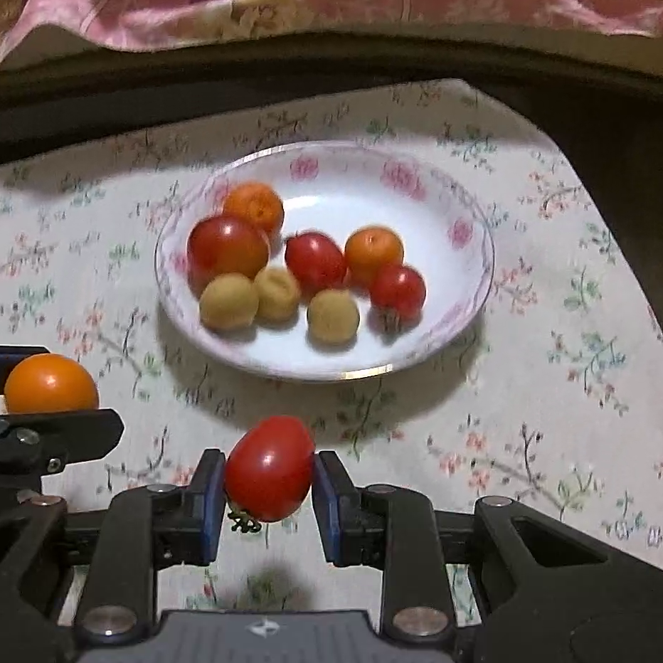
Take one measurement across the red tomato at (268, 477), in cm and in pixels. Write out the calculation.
Physical size ≈ 3.0 cm
Opposite edges: (266, 522), (271, 417)
Apparent size = sqrt((271 - 266)^2 + (522 - 417)^2) = 105 px
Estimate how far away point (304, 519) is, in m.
0.22
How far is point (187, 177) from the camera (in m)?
0.38
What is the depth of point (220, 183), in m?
0.32
